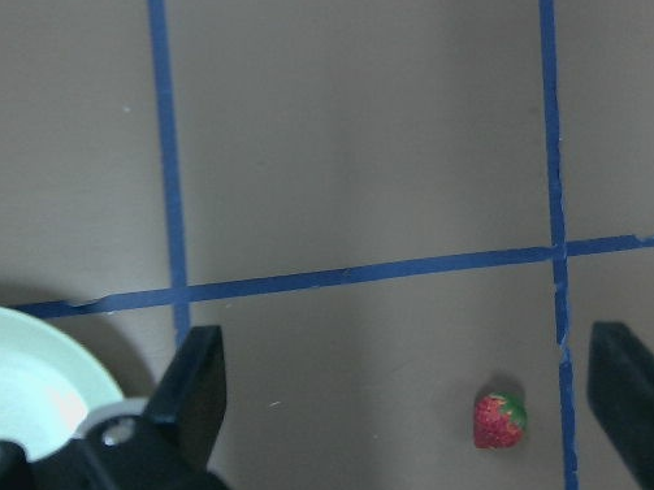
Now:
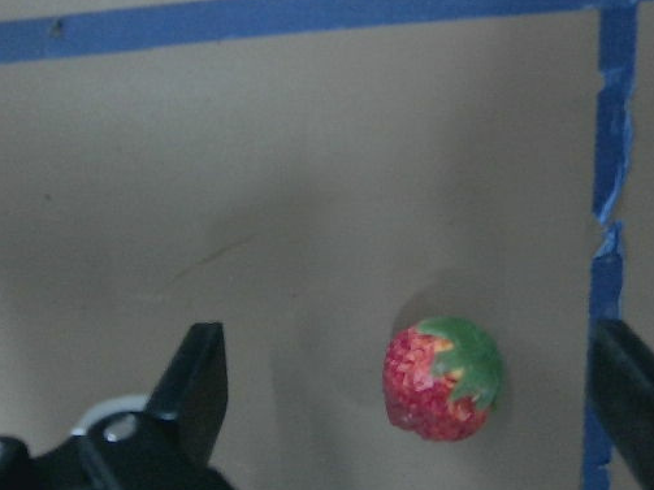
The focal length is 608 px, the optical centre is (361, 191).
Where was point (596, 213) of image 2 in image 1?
[558, 344]
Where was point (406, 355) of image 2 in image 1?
[486, 407]
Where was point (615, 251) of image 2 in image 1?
[568, 361]
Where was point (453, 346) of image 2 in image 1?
[506, 402]
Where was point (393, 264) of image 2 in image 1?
[474, 368]
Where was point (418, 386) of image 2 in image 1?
[492, 420]
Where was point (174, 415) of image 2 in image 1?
on the gripper
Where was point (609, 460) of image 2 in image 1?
[577, 468]
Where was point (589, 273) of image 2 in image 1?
[558, 371]
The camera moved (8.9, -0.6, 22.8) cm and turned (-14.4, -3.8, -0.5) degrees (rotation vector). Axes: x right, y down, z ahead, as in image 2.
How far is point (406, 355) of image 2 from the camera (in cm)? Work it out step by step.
In image 1: (486, 407)
Lens distortion: small
With the camera's turn undone = (486, 407) rotated by (14.4, 3.8, 0.5) degrees = (520, 249)
Disparity in x = 520 − 406 = 114 px
Pixels from centre = 520 − 361 = 159 px
Depth = (focal length × move right − pixels from centre × move ahead) / disparity = (608 × 8.9 − 159 × 22.8) / 114 = (5411.2 − 3625.2) / 114 = 1786 / 114 = 15.7 cm
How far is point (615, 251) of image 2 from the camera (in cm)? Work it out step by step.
In image 1: (568, 361)
Lens distortion: small
With the camera's turn undone = (568, 361) rotated by (14.4, 3.8, 0.5) degrees = (605, 208)
Disparity in y = 208 − 251 = -43 px
Pixels from centre = 208 − 191 = 17 px
Depth = (focal length × move down − pixels from centre × move ahead) / disparity = (608 × (-0.6) − 17 × 22.8) / (-43) = (-364.8 − 387.6) / (-43) = -752.4 / (-43) = 17.5 cm
